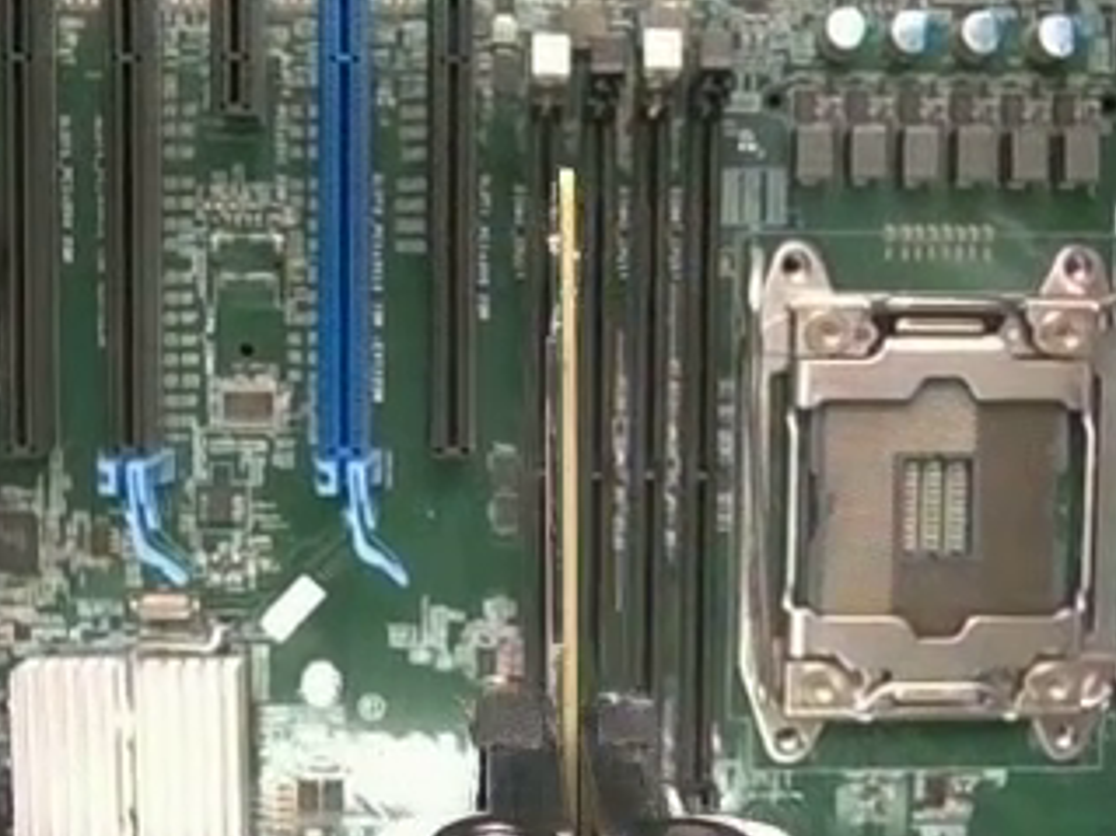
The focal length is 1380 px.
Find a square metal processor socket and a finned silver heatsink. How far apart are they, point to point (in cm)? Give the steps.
Square metal processor socket: at (928, 484), depth ≈ 27.0 cm
Finned silver heatsink: at (152, 760), depth ≈ 26.4 cm
Gap across the image ≈ 16.0 cm
Depth gap = 27.0 − 26.4 = 0.6 cm
Distance = √(gap across the image² + depth gap²) = √(16.0² + 0.6²) = 16.0 cm
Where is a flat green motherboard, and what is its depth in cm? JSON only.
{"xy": [260, 379], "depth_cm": 27.0}
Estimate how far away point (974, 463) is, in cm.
27.0
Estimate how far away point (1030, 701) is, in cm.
27.1
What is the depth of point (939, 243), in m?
0.27
